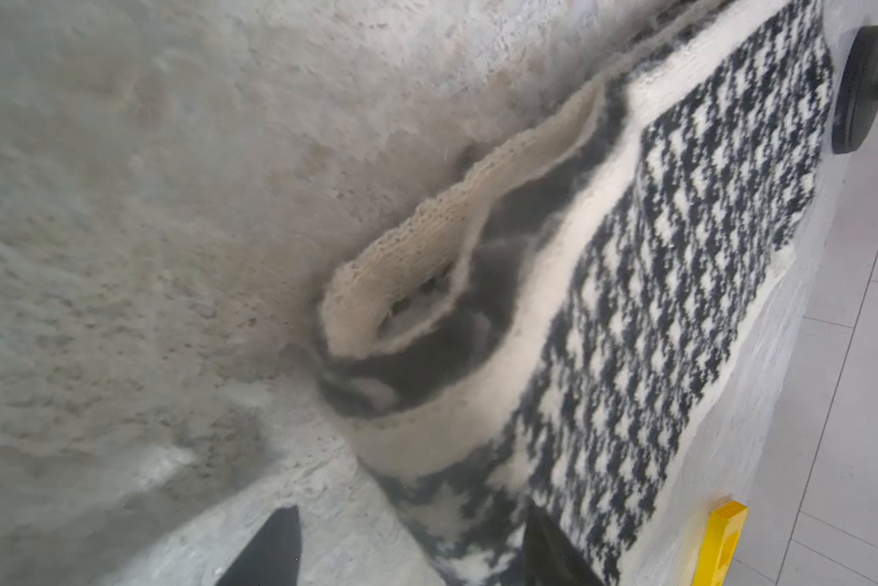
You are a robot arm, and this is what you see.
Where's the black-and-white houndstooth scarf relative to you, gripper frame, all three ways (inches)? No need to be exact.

Right by 3 inches, up by 0 inches and forward by 4 inches

